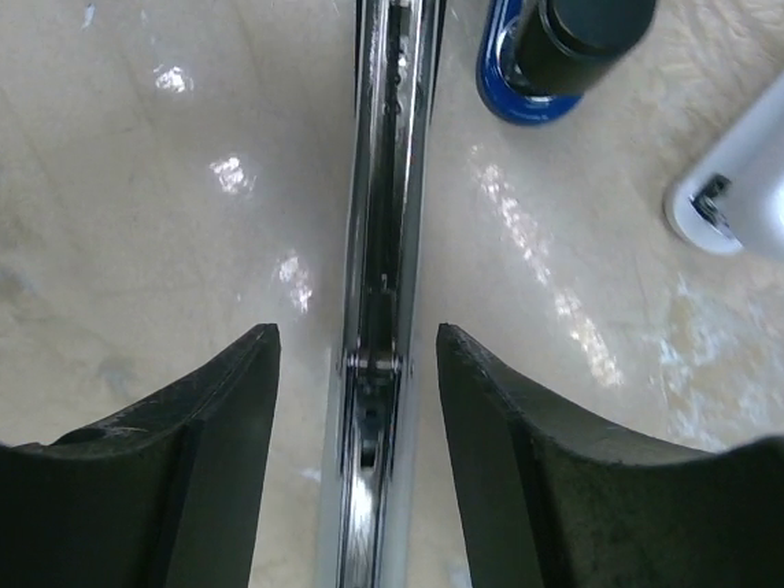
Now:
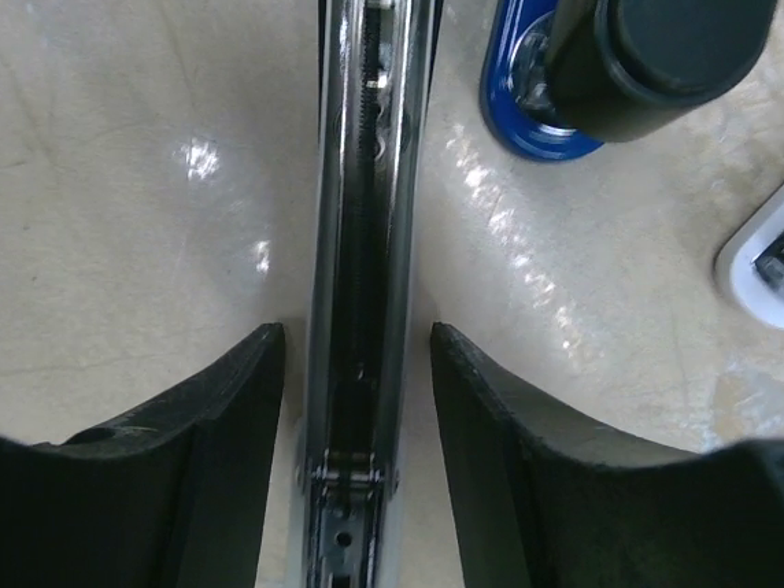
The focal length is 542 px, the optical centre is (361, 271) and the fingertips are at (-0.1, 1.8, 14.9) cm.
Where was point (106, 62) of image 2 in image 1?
[197, 53]
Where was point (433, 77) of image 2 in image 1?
[440, 60]
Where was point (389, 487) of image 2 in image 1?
[406, 373]
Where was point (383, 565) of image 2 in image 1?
[401, 444]
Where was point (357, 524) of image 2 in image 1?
[380, 404]
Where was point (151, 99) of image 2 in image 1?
[228, 80]
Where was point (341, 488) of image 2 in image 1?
[370, 373]
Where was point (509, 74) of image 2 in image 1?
[497, 58]
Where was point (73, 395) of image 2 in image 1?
[160, 312]
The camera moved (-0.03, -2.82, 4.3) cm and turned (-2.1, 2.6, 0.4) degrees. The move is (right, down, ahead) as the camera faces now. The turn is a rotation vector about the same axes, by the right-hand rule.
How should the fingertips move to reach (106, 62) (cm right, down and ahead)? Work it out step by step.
Match in image 1: (197, 53)
Lens distortion: small
Without the rotation = (197, 53) rotated by (2.1, -2.6, -0.4) degrees = (165, 27)
Shift in x = 165 - 106 = 59 px
Pixels from centre = 165 - 361 = -196 px
Depth = (focal length × move right - pixels from centre × move ahead) / shift = (542 × (-0.03) - (-196) × 4.3) / 59 = (-16.26 - (-842.8)) / 59 = 826.54 / 59 = 14.0 cm
Right of the camera ≈ -6.7 cm
Down from the camera ≈ -5.5 cm
Offset = (right, down, depth) - fingertips = (-6.7, -5.5, 14.0) - (-0.1, 1.8, 14.9) = (-6.6, -7.3, -0.9) cm
Between the fingers? no
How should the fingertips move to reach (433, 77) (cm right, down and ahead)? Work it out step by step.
Match in image 1: (440, 60)
Lens distortion: small
Without the rotation = (440, 60) rotated by (2.1, -2.6, -0.4) degrees = (414, 38)
Shift in y = 38 - 77 = -39 px
Pixels from centre = 38 - 271 = -233 px
Depth = (focal length × move down - pixels from centre × move ahead) / shift = (542 × (-2.82) - (-233) × 4.3) / (-39) = (-1528.44 - (-1001.9)) / (-39) = -526.54 / (-39) = 13.5 cm
Right of the camera = (x - centre x) × depth / focal length = (433 - 361) × 13.5 / 542 = 1.8 cm
Down from the camera = (y - centre y) × depth / focal length = (77 - 271) × 13.5 / 542 = -4.8 cm
Offset = (right, down, depth) - fingertips = (1.8, -4.8, 13.5) - (-0.1, 1.8, 14.9) = (1.9, -6.6, -1.4) cm
Between the fingers? no
